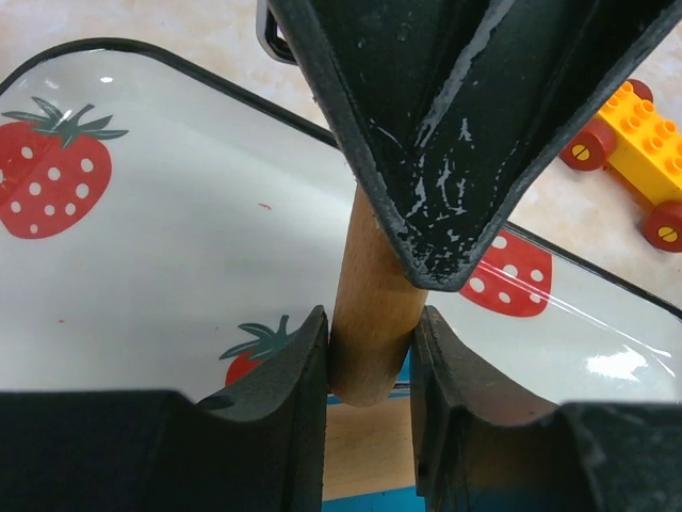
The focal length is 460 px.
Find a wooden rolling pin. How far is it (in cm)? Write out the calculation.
Pixel: (380, 303)
Endpoints: (336, 292), (422, 308)
Span in pixels = √((422 − 336)² + (308 − 292)²) = 87 px
Actual span ≈ 2.3 cm
Distance from the camera = focal length × actual span ÷ span in pixels = 460 × 2.3 ÷ 87 = 12.2 cm
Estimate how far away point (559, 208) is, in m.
0.253
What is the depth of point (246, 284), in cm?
19.5
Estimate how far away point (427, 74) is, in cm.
6.9
